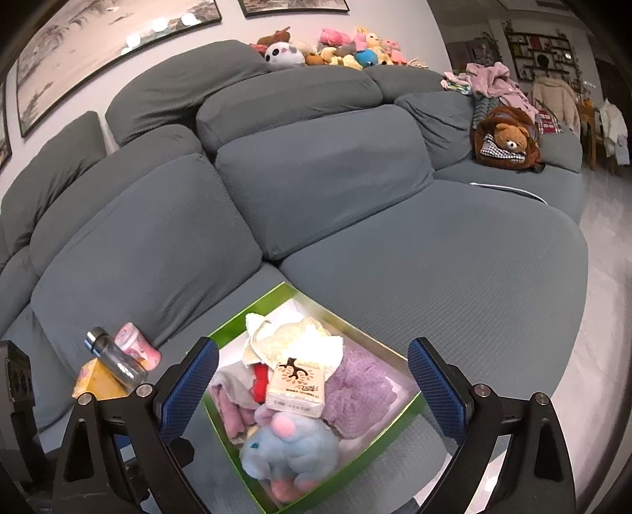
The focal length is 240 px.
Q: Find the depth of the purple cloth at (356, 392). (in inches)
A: 9.0 inches
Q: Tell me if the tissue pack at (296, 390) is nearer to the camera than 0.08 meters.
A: No
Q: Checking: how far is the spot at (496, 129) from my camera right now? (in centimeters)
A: 65.3 centimeters
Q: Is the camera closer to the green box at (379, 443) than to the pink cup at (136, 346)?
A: Yes
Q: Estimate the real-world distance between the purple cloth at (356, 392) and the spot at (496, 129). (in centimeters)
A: 107.1 centimeters
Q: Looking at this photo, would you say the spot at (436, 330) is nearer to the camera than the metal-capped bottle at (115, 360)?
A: Yes
